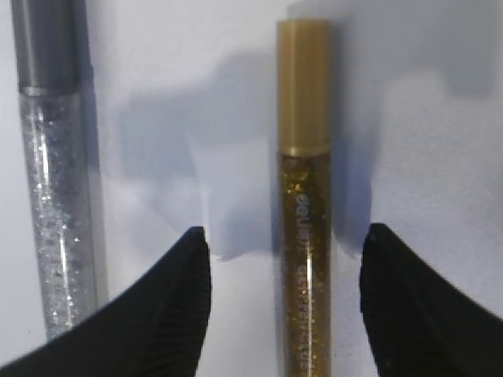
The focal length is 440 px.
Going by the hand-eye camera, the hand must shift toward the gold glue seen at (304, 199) up.
